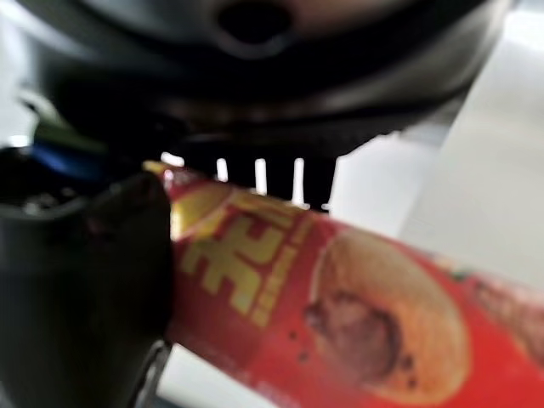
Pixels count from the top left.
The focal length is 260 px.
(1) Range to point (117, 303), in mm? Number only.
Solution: 58
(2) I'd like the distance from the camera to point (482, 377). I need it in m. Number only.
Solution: 0.056
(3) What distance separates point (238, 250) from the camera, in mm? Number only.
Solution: 75
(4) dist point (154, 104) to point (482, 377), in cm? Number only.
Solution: 9.3
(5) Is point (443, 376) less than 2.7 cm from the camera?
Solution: no
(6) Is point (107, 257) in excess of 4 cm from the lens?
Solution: yes
